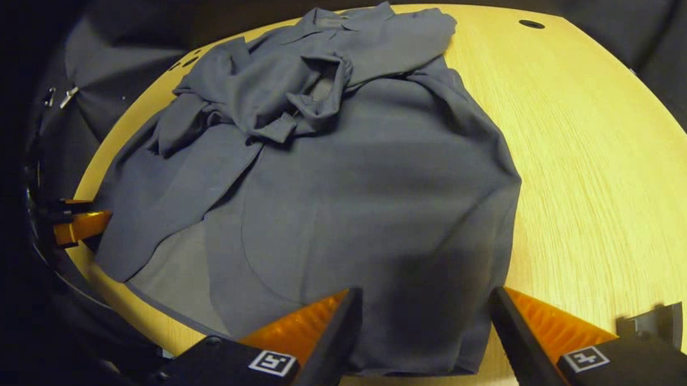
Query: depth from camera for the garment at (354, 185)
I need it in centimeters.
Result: That's 19.8cm.
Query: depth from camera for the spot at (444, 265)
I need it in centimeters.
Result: That's 14.5cm.
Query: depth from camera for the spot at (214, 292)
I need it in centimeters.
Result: That's 17.6cm.
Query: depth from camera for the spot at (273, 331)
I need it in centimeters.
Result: That's 10.1cm.
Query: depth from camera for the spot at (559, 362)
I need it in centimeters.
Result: That's 4.9cm.
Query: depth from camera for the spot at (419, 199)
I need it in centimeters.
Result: That's 17.7cm.
